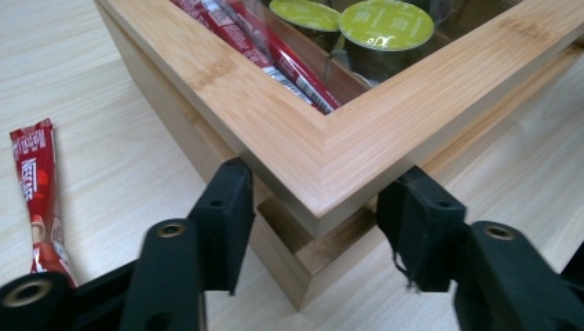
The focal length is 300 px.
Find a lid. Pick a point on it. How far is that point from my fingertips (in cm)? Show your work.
Where the fingertips would meet: at (317, 185), depth ≈ 11.4 cm
Lid: at (383, 24), depth ≈ 16.7 cm
Ahead = object depth - fingertip depth = 16.7 - 11.4 = 5.3 cm
Right of the fingertips ≈ 4.2 cm
Down from the fingertips ≈ -8.7 cm
Straight-line distance = √(ahead² + right² + down²) = √(5.3² + 4.2² + (-8.7)²) = 11.0 cm
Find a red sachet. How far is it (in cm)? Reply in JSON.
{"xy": [33, 146], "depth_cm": 19.9}
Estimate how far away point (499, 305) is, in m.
0.050
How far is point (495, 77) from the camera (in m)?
0.094
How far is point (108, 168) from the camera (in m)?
0.203
